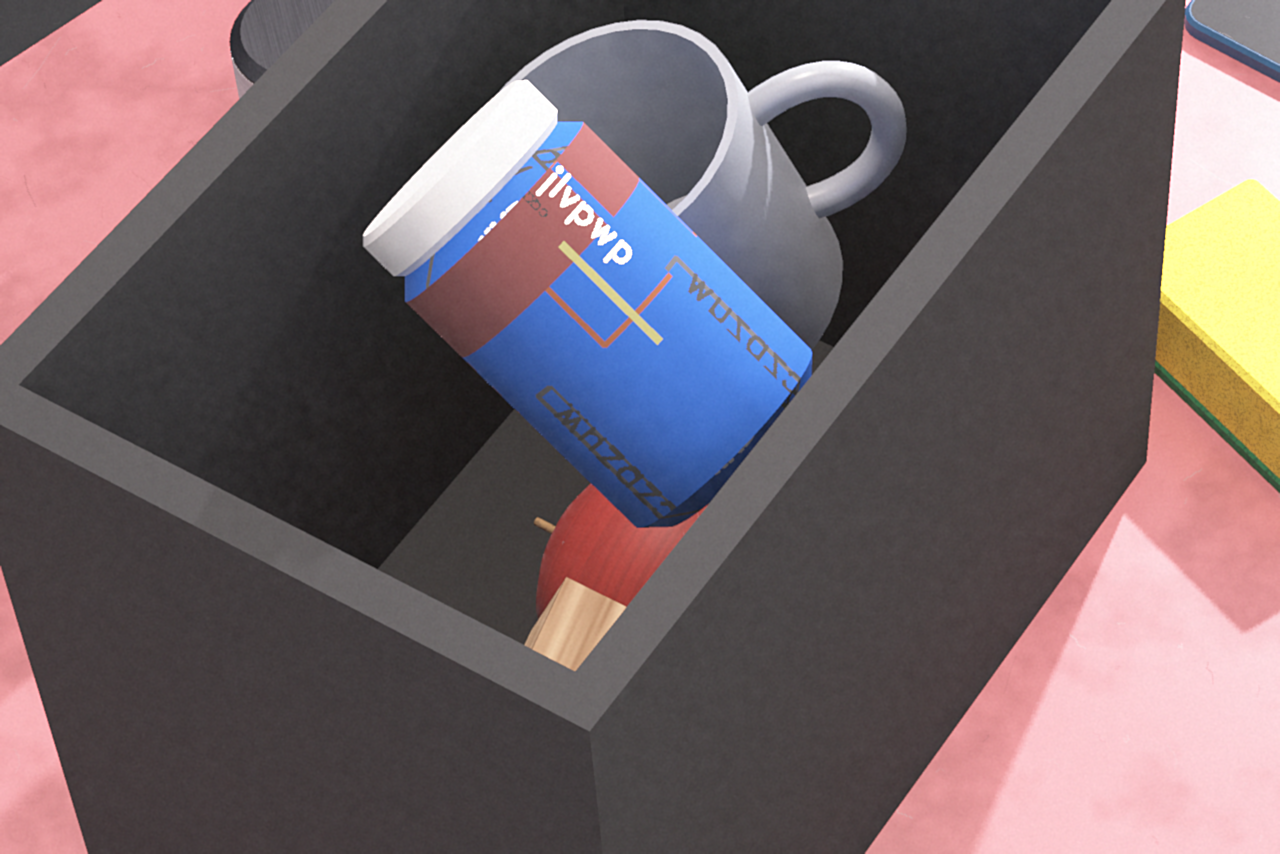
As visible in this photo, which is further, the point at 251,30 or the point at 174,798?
the point at 251,30

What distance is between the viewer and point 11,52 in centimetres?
249.7

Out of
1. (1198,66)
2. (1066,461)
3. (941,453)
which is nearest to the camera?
(941,453)

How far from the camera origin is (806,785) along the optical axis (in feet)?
3.471

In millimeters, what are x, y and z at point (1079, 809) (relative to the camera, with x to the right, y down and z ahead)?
(133, 116, 1139)

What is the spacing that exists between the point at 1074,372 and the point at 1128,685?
0.367ft

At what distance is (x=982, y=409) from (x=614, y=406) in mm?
129

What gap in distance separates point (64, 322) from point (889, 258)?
0.315 meters

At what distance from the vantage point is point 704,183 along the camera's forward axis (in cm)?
103.2

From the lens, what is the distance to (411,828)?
997 millimetres

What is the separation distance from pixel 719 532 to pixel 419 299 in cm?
10.8

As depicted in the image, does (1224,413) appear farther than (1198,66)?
No

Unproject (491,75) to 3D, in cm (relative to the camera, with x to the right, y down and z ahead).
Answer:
(-4.5, -10.6, 113.3)

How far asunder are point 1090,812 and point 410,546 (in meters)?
0.235

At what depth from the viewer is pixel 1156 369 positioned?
1.241 m

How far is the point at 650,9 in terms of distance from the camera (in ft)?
3.883

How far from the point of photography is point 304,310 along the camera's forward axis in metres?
1.093

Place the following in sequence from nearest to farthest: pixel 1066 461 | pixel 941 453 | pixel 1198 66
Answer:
pixel 941 453 → pixel 1066 461 → pixel 1198 66

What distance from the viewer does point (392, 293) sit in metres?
1.136

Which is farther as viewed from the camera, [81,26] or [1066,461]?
[81,26]

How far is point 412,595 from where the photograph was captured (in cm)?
92.8

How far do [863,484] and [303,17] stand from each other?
0.286m

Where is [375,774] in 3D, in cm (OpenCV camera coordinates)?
(-6.9, 9.1, 98.6)
